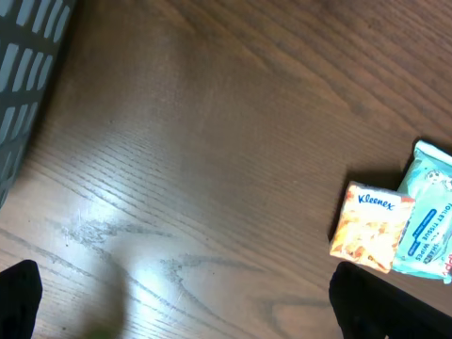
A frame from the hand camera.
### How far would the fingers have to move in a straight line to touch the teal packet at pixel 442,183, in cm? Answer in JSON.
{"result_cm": 30.0}

